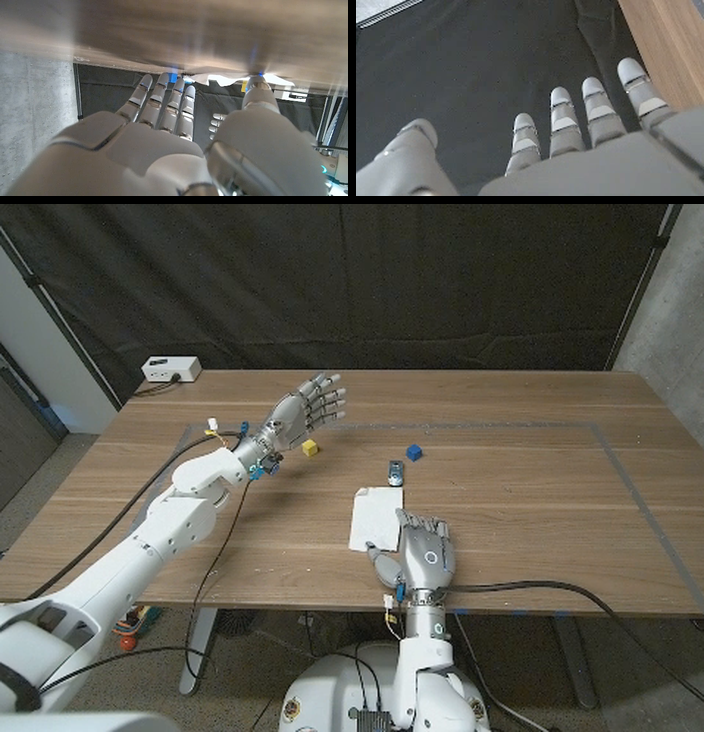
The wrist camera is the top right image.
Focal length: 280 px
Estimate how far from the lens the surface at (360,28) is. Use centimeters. 101.5 centimeters.
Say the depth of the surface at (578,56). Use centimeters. That's 63.2 centimeters.
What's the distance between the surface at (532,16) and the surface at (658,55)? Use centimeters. Best guess: 37.4 centimeters.
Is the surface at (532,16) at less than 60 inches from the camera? yep
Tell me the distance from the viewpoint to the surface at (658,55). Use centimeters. About 45.8 centimeters from the camera.
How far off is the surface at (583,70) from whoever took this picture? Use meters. Roughly 0.612 meters.
